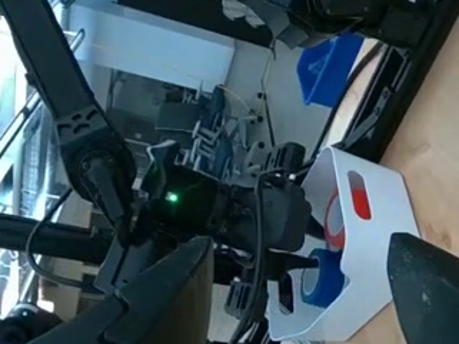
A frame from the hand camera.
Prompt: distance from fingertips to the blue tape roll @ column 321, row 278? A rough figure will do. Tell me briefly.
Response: Measured at the fingertips, my distance to the blue tape roll @ column 321, row 278 is 0.42m.

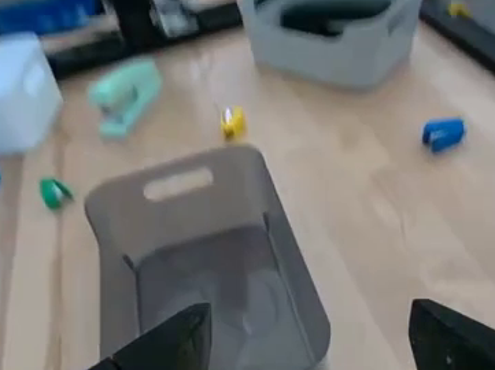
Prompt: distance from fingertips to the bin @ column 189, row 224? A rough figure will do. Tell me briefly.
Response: Measured at the fingertips, my distance to the bin @ column 189, row 224 is 0.29m.

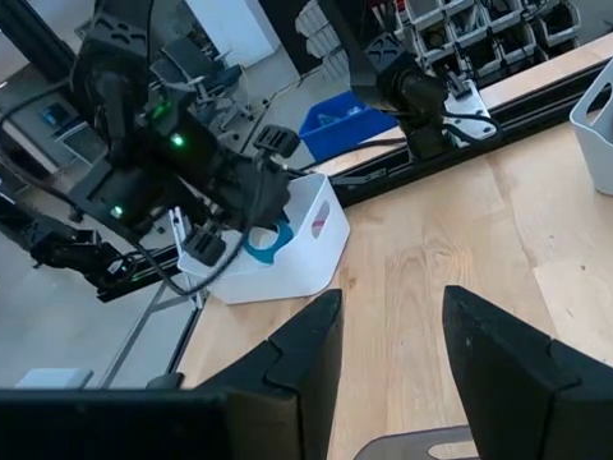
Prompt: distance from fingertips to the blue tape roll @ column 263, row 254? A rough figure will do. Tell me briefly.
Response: Measured at the fingertips, my distance to the blue tape roll @ column 263, row 254 is 0.40m.

